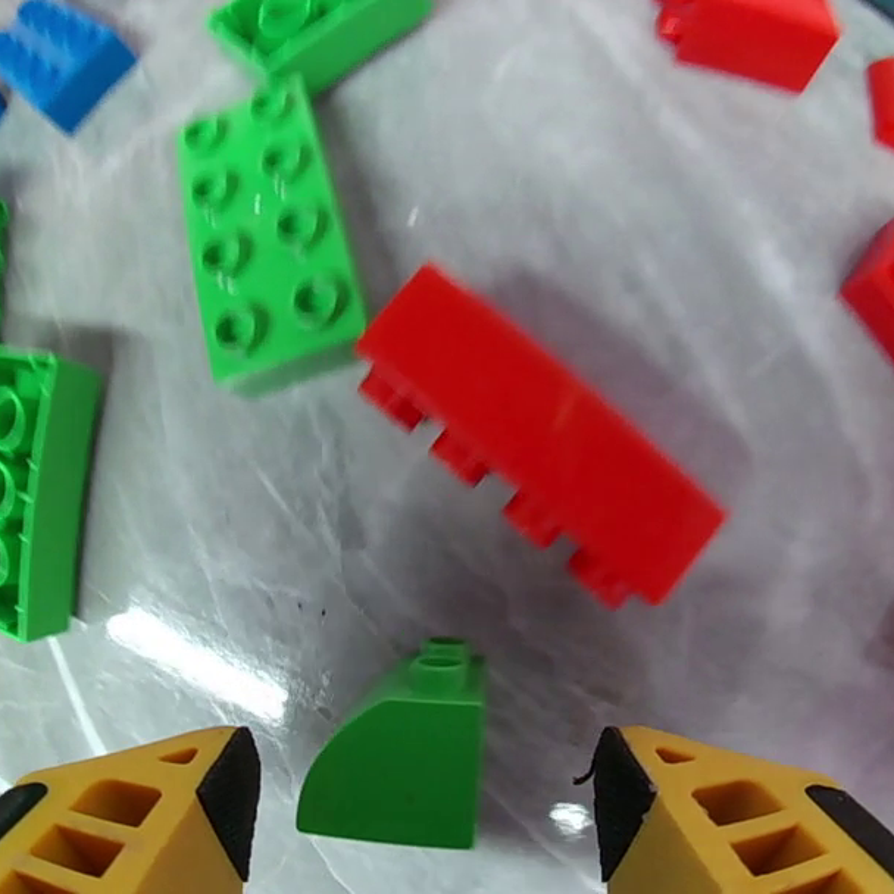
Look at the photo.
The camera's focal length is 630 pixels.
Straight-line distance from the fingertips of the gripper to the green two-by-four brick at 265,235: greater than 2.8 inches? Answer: Yes.
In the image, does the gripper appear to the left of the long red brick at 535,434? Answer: Yes.
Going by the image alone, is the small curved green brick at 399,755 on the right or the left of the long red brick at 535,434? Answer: left
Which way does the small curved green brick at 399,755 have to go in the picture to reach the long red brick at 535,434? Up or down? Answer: up
